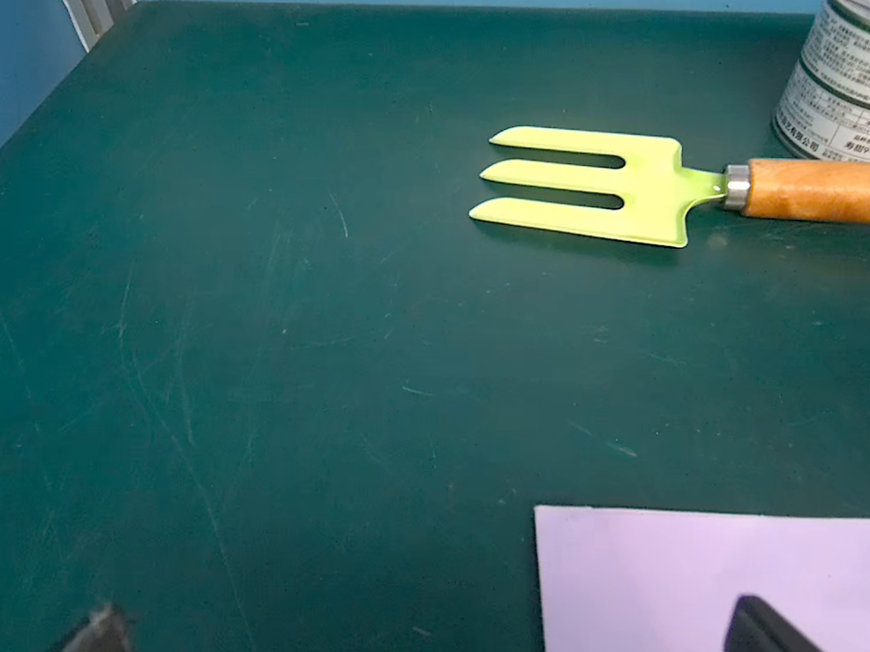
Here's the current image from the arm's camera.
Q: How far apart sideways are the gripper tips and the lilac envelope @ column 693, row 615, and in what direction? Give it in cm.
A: 7.1 right
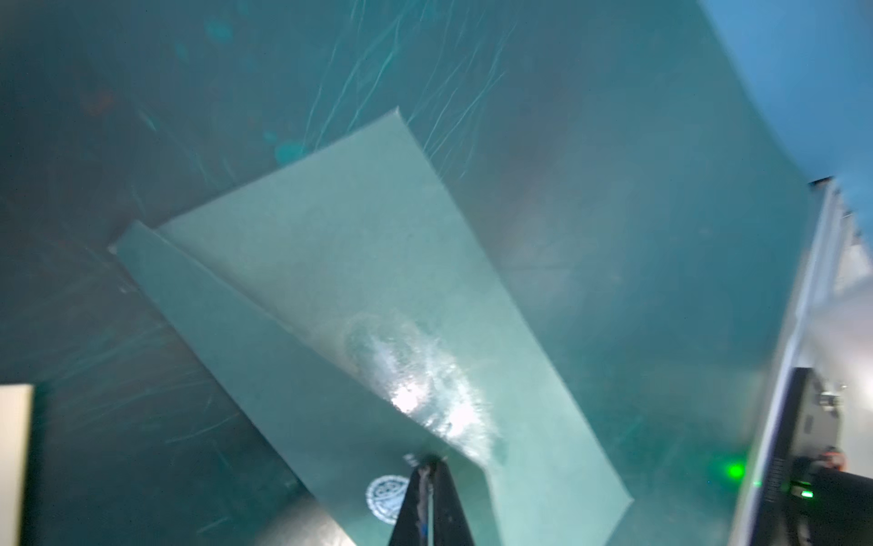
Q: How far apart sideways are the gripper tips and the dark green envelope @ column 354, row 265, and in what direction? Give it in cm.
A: 3.0 left
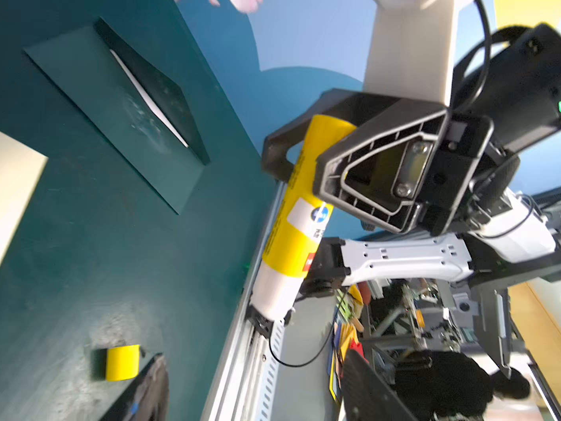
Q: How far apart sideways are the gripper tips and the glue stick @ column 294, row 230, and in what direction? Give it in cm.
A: 1.8 right
